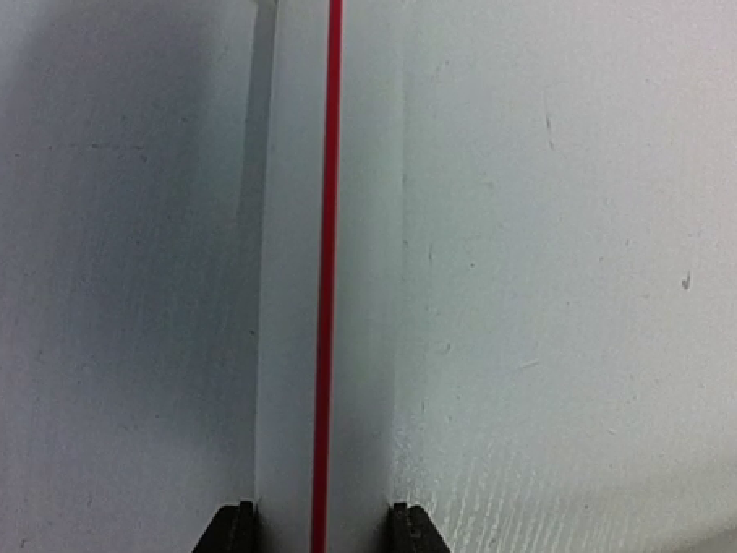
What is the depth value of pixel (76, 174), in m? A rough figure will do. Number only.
0.10
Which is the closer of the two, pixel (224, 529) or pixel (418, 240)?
pixel (224, 529)
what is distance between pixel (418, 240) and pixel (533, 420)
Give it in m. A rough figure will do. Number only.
0.05
